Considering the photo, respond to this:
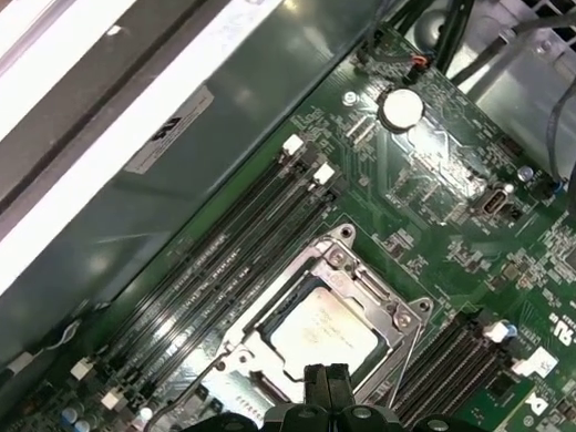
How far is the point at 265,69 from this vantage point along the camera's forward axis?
0.145 meters

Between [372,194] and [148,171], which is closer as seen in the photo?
[148,171]

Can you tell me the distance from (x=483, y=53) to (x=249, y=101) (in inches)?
6.30

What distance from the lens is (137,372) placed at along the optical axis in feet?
0.741

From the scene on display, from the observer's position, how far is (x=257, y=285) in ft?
0.748

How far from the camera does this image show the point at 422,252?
0.229m

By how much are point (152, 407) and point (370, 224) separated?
147 mm

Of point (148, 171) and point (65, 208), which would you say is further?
point (148, 171)

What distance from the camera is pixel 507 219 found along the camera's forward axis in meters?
0.229

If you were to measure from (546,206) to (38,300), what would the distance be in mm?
238

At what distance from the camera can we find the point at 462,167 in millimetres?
229

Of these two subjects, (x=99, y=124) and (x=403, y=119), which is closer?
(x=99, y=124)

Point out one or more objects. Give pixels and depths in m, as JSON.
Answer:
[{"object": "cpu", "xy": [321, 333], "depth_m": 0.221}]

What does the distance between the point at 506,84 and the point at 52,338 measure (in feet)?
0.879

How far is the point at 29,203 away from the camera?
0.078 m

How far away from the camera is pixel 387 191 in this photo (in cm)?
22.9

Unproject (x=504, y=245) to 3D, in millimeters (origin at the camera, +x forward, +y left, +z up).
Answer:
(229, -115, -16)

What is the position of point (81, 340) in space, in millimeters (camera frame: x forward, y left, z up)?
(228, 106, -64)
